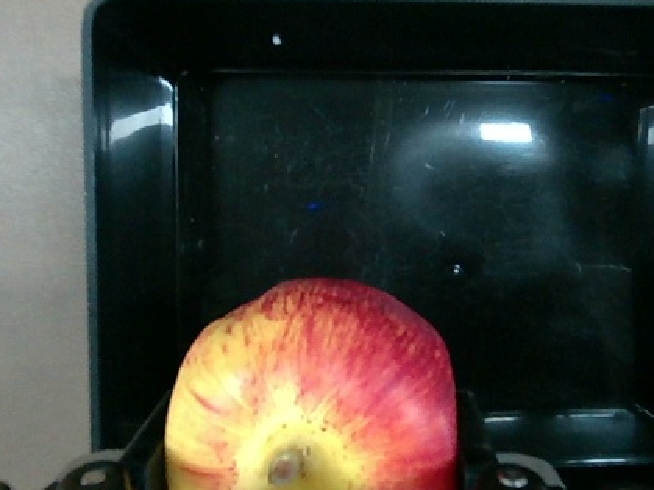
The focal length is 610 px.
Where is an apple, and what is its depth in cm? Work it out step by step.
Pixel: (311, 431)
Endpoints: (166, 429), (458, 429)
Apparent size = 458 - 166 = 292 px
Actual size ≈ 6.1 cm
Distance = focal length × actual size / apparent size = 610 × 6.1 / 292 = 12.7 cm
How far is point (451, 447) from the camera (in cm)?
12.5
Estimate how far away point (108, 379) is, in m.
0.23
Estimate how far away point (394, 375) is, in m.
0.12
